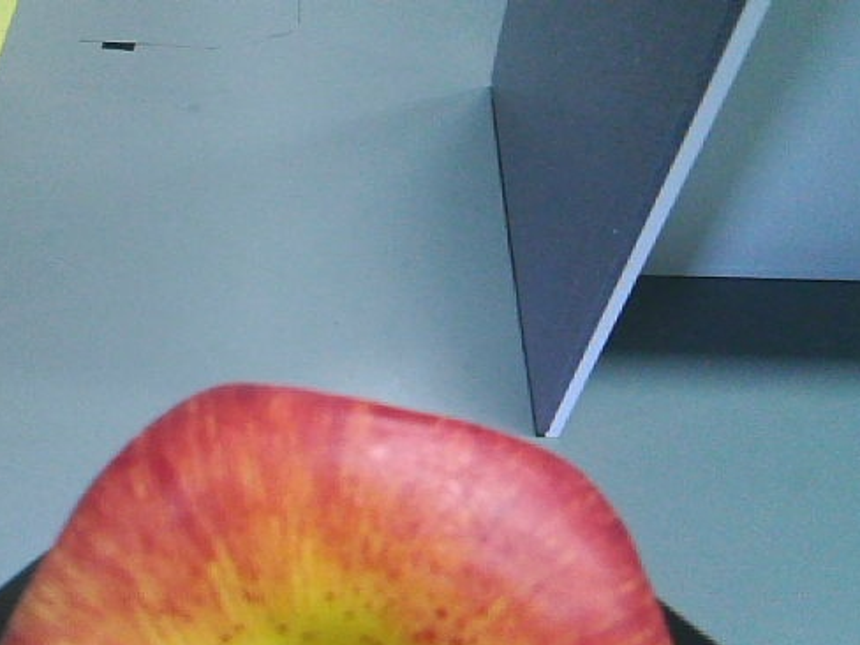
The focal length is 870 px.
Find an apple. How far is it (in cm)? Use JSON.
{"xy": [321, 617], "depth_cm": 8.5}
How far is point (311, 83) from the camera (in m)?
1.663
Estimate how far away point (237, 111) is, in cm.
161.6
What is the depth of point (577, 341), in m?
1.098
